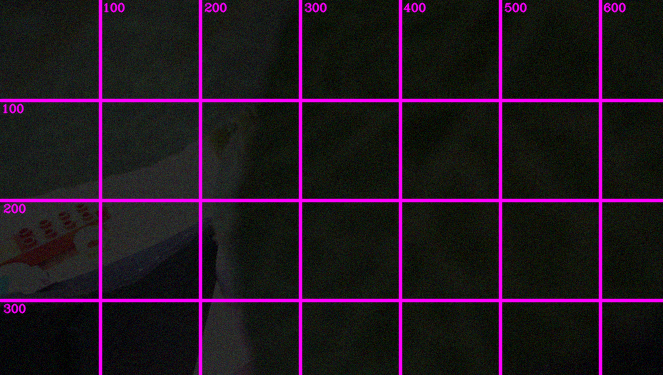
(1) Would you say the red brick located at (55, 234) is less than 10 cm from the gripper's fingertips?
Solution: No.
